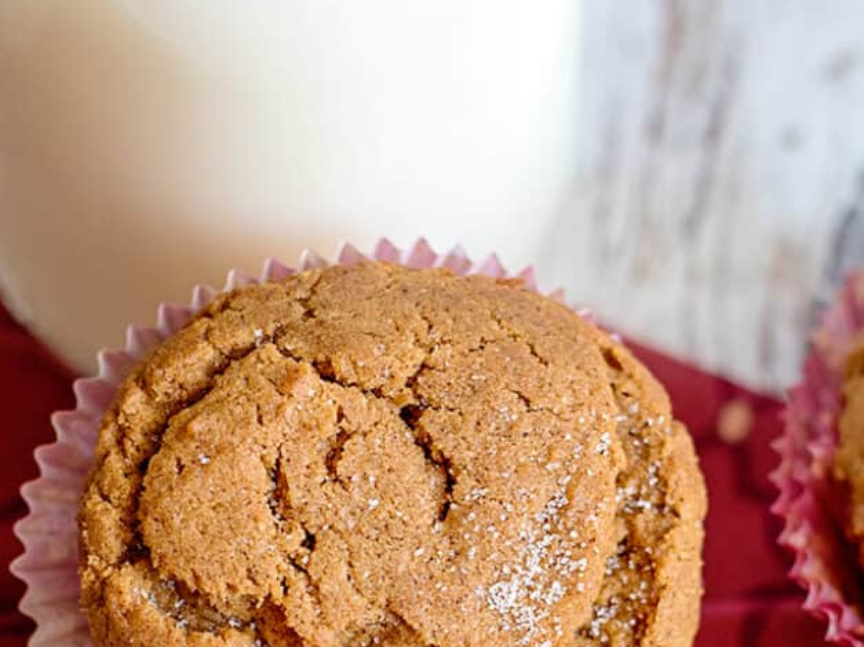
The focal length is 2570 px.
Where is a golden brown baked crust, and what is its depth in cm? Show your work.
Pixel: (392, 555)
Endpoints: (79, 522), (696, 589)
Size in the image = sqrt((696 - 79)^2 + (589 - 522)^2) = 621 px
Actual size: about 6.7 cm
Distance = focal length * actual size / size in the image = 2570 * 6.7 / 621 = 27.7 cm
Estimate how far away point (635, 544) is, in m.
0.28
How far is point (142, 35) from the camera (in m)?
0.28
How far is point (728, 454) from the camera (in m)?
0.33
